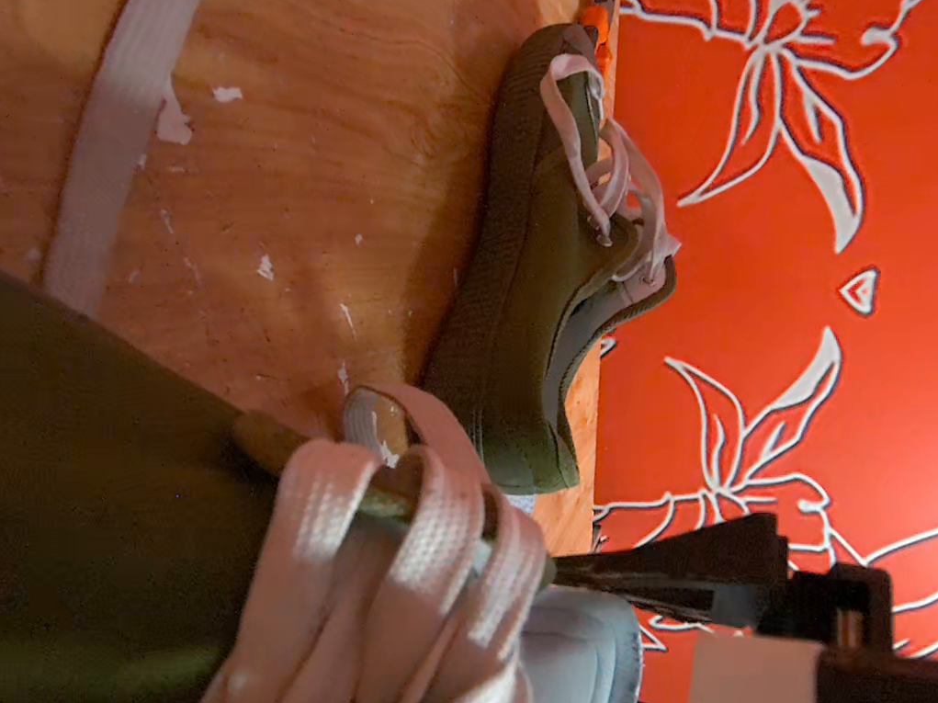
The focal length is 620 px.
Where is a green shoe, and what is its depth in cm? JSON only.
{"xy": [570, 265], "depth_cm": 28.4}
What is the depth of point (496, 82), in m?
0.333
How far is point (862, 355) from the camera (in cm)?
64.9
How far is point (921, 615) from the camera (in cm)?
67.4
